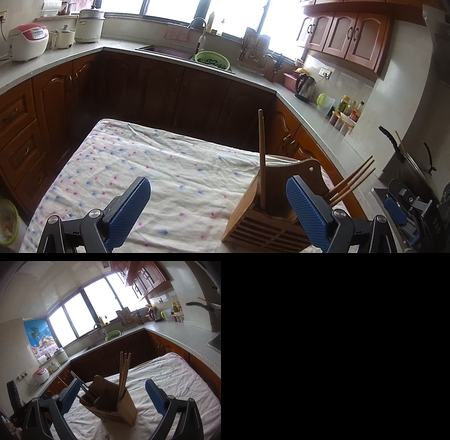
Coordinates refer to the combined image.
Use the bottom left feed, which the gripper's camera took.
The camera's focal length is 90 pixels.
Operator: Looking at this photo, what's the depth of the holder at (124, 409)? A rough figure will do. Tell me briefly.
Robot: I'd say 0.2 m.
Operator: Do you think point (40, 349) or point (153, 323) is closer to the camera? Tell me briefly.
Robot: Pretty sure it's point (153, 323).
Operator: What's the distance from my viewpoint to point (122, 420)? A rough figure will do. Tell me briefly.
Robot: About 0.2 m from the camera.
Operator: Tell me the distance from the viewpoint to point (157, 321). A rough figure will do. Tell me briefly.
Robot: The camera is 1.1 m from point (157, 321).
